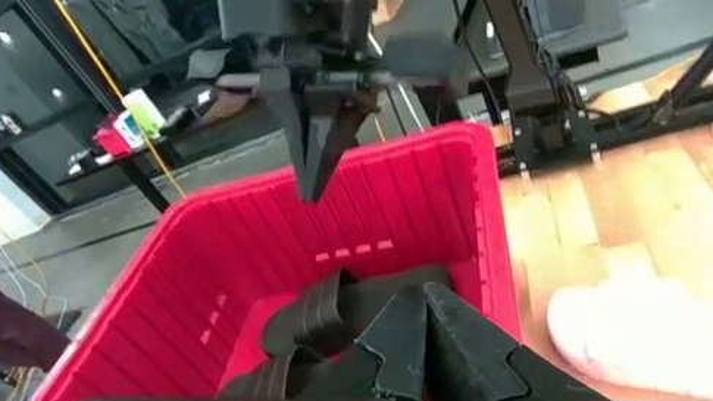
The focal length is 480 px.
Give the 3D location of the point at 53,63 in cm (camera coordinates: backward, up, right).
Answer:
(-425.1, 117.2, -260.3)

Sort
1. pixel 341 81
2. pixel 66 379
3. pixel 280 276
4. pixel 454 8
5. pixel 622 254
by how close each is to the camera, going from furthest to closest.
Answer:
pixel 454 8 → pixel 280 276 → pixel 622 254 → pixel 66 379 → pixel 341 81

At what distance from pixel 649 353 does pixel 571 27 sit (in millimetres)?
722

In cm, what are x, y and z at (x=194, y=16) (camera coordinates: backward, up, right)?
(-386.0, 144.1, -126.7)

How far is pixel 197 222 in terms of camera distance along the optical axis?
0.671m

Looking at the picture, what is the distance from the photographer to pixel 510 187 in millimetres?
751

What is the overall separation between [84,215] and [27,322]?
2.678 m

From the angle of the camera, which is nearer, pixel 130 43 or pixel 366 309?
pixel 366 309

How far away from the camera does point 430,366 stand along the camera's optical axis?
8.6 centimetres

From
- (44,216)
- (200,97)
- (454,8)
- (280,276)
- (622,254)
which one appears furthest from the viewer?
(44,216)

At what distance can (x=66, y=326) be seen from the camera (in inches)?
122.52

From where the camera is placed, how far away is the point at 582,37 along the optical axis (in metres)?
0.893

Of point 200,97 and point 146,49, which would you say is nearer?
point 200,97

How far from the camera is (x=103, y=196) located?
195.71 inches

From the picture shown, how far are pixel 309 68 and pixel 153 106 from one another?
241.4 cm

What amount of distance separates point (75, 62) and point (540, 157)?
4.450 meters

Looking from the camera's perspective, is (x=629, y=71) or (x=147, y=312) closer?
(x=147, y=312)

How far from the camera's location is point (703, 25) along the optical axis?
2.632 metres

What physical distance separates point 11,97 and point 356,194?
16.756ft

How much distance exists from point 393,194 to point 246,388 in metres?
0.293

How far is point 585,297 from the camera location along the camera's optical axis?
494mm

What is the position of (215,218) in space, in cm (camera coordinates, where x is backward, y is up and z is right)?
(-67.3, -2.5, -19.6)

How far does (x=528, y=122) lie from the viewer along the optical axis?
0.790 metres
